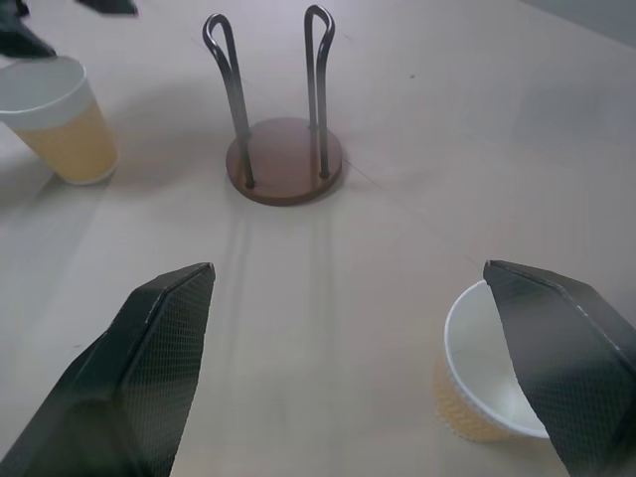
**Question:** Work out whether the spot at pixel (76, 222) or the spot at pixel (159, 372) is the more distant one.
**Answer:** The spot at pixel (76, 222), by depth.

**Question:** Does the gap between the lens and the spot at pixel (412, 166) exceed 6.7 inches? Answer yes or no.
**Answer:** Yes.

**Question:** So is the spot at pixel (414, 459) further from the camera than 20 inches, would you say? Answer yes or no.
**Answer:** No.

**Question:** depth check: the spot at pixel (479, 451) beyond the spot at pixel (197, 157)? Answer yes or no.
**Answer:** No.

